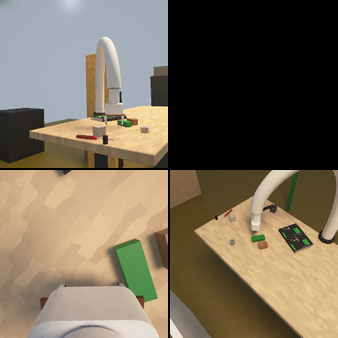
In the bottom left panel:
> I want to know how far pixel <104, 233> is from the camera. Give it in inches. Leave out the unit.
6.8
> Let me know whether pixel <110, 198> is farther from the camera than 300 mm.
no
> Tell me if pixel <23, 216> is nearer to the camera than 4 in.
no
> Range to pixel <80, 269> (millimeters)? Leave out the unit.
184
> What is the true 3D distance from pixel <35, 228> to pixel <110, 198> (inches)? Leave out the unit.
3.9
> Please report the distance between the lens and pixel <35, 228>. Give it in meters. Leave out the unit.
0.177
